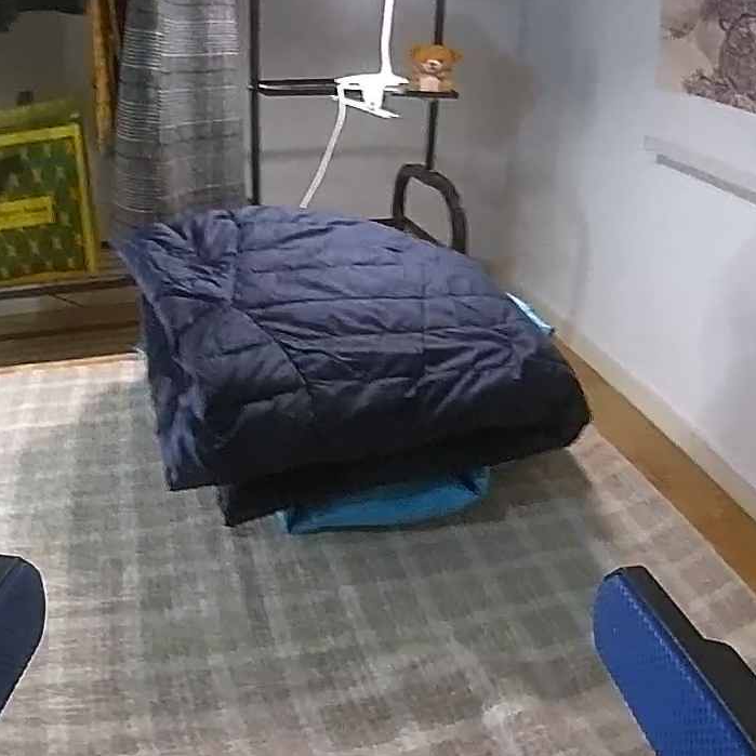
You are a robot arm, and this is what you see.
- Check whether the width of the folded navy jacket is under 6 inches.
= no
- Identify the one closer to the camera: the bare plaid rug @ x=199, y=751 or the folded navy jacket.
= bare plaid rug
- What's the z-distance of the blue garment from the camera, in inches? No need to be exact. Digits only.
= 18
